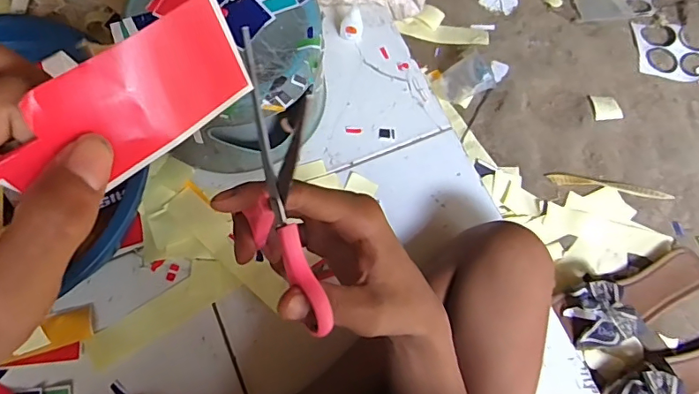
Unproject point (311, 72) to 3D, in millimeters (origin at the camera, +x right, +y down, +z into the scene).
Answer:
(-45, -142, 564)

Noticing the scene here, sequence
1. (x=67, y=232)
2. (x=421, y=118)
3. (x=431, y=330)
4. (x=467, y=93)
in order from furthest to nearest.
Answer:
(x=467, y=93) → (x=421, y=118) → (x=431, y=330) → (x=67, y=232)

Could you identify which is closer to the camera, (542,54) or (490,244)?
(490,244)

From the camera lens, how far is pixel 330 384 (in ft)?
2.001

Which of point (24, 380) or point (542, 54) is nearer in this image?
point (24, 380)

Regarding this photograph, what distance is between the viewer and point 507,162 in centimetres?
82.7

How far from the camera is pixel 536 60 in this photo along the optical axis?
89.5 cm

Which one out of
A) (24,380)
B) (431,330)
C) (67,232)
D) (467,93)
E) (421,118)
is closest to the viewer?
(67,232)

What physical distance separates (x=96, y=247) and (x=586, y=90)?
2.662 feet

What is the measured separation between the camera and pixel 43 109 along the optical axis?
0.506ft

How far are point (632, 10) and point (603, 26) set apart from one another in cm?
8.4

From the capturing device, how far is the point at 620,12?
3.215 feet

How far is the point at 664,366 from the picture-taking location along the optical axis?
68.9 centimetres

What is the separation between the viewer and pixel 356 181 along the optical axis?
2.226ft

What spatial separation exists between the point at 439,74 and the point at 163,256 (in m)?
0.550

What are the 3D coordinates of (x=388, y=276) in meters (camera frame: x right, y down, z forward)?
(0.022, 0.046, 0.293)

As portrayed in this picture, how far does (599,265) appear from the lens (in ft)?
2.578

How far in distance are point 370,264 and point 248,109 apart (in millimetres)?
301

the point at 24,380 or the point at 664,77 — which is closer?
the point at 24,380

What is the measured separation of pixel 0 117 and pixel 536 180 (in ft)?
2.563

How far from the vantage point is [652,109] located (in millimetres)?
876

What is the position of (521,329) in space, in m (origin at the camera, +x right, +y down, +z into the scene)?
(0.179, 0.138, 0.533)

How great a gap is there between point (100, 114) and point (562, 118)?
83.7 centimetres
